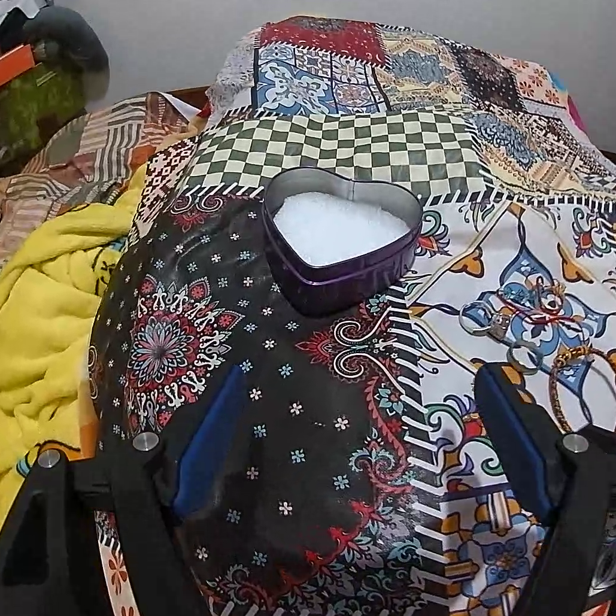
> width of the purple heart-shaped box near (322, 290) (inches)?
Around 3.4 inches
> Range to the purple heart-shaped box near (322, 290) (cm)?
Around 18.6 centimeters
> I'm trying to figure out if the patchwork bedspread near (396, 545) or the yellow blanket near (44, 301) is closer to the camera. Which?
The patchwork bedspread
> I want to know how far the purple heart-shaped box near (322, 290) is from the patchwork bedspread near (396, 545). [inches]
Around 4.9 inches
